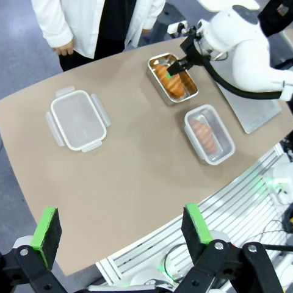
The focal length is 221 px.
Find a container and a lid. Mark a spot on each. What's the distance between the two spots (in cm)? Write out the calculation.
Container: pixel (209, 133), depth ~ 72.1 cm
Lid: pixel (79, 120), depth ~ 68.1 cm
Gap across the image ~ 43.8 cm
Depth gap = 72.1 - 68.1 = 4.0 cm
Distance = sqrt(gap across the image**2 + depth gap**2) = sqrt(43.8**2 + 4.0**2) = 44.0 cm
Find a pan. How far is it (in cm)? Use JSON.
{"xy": [189, 84], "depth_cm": 74.8}
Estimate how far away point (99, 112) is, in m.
0.70
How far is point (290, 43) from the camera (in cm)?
123.9
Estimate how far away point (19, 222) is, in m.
1.38
